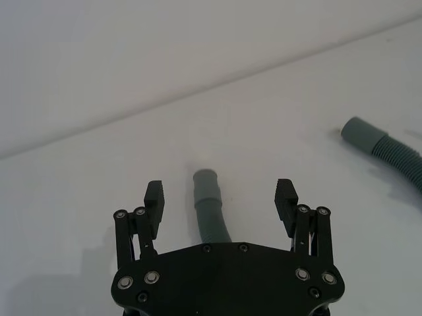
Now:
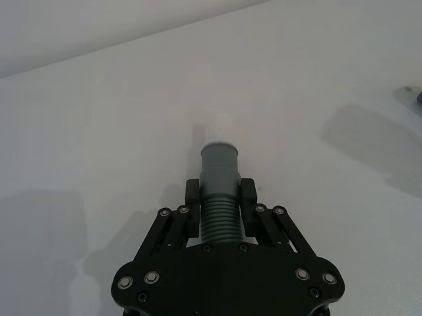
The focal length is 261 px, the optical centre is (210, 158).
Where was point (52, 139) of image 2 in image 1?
[97, 174]
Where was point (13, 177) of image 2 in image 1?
[73, 197]
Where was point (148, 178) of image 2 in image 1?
hidden
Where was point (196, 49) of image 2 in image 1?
[192, 113]
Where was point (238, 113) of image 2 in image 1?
[219, 153]
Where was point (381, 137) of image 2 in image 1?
[319, 164]
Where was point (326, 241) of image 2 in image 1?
[275, 230]
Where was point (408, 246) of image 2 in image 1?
[333, 233]
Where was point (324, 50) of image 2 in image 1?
[281, 108]
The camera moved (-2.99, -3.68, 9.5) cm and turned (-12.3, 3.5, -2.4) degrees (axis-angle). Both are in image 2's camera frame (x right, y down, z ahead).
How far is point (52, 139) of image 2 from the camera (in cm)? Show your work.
Match in image 1: (97, 174)
Lens distortion: small
With the camera's turn undone = (97, 174) rotated by (12.3, -3.5, 2.4) degrees = (77, 112)
Parallax in y = 112 - 139 = -27 px
Pixels from centre = 112 - 158 = -46 px
Depth = (focal length × move down - pixels from centre × move ahead) / parallax = (261 × (-3.68) - (-46) × 9.5) / (-27) = (-960.48 - (-437)) / (-27) = -523.48 / (-27) = 19.4 cm
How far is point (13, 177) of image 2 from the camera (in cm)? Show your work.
Match in image 1: (73, 197)
Lens distortion: small
With the camera's turn undone = (73, 197) rotated by (12.3, -3.5, 2.4) degrees = (53, 135)
Parallax in y = 135 - 177 = -42 px
Pixels from centre = 135 - 158 = -23 px
Depth = (focal length × move down - pixels from centre × move ahead) / parallax = (261 × (-3.68) - (-23) × 9.5) / (-42) = (-960.48 - (-218.5)) / (-42) = -741.98 / (-42) = 17.7 cm
